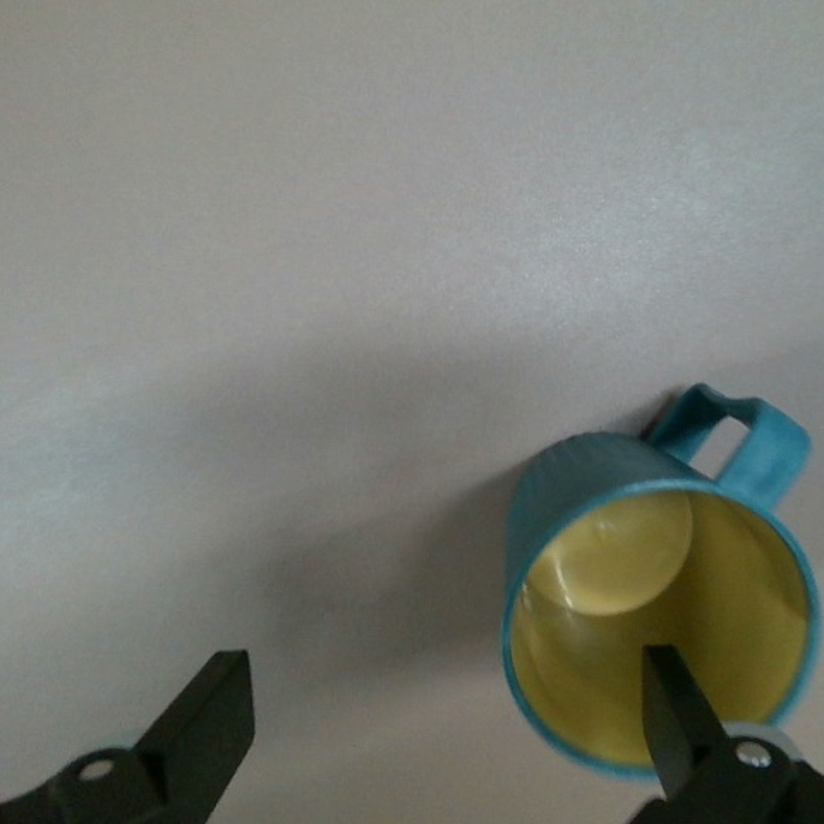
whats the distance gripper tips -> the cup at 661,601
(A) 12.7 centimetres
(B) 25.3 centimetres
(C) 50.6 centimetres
A
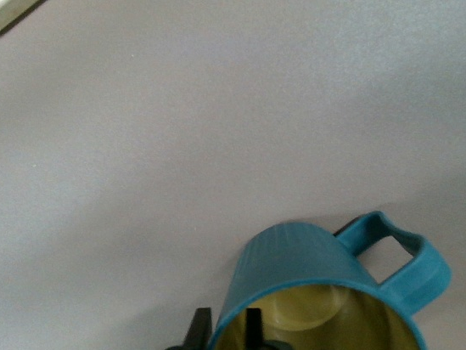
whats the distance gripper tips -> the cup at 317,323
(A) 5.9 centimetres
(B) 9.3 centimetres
A
